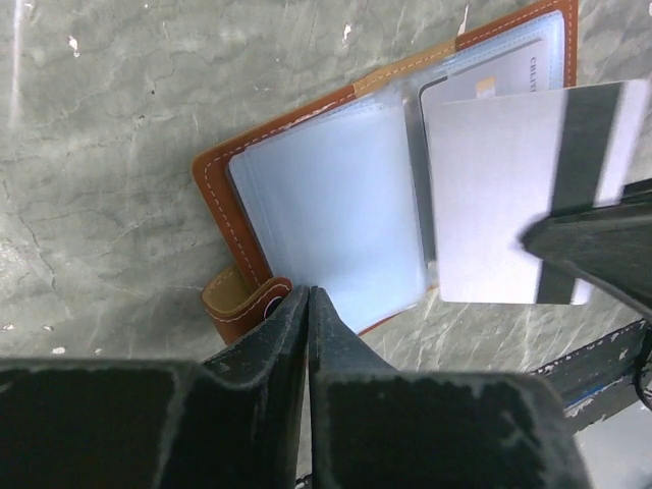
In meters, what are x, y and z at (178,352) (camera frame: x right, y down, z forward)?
(-0.053, 0.039, 0.145)

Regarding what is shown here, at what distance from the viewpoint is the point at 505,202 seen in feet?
0.424

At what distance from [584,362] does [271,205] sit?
0.313m

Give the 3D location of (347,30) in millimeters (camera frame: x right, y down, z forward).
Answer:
(7, -68, 125)

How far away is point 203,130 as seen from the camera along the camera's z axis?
4.64 inches

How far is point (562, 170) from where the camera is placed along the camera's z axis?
0.118 m

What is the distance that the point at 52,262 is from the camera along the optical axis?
11.3cm

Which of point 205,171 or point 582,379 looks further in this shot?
point 582,379

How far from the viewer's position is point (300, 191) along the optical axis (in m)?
0.129

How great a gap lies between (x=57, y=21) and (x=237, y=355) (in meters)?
0.089

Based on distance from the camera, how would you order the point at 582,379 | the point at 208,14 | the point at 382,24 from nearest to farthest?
the point at 208,14
the point at 382,24
the point at 582,379

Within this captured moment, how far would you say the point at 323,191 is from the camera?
0.133 metres

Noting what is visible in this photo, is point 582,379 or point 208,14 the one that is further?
point 582,379

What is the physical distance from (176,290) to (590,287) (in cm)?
14.3

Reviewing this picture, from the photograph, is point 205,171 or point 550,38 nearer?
point 205,171

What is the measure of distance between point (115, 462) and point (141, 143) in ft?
0.332

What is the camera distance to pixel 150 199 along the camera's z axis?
11.9 cm

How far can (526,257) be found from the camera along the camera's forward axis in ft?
0.454

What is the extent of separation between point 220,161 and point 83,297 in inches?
2.35

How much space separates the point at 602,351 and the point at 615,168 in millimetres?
279

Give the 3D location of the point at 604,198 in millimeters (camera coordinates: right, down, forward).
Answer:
(85, -15, 120)

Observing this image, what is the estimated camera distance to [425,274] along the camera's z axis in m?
0.172

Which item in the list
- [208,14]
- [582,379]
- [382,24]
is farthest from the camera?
[582,379]
